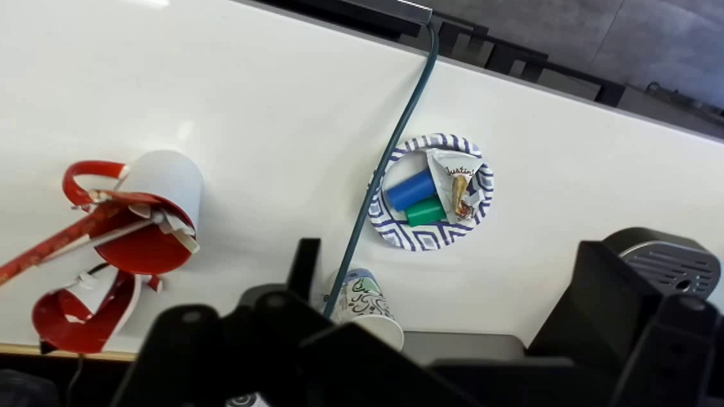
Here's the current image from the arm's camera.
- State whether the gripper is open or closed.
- It looks open.
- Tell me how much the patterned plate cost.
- I can't tell the plate's price from this photo.
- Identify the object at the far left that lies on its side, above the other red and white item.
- It is a white mug with a red handle and a red interior.
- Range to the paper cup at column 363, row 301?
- 538 millimetres
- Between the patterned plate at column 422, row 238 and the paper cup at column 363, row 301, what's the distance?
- 108 millimetres
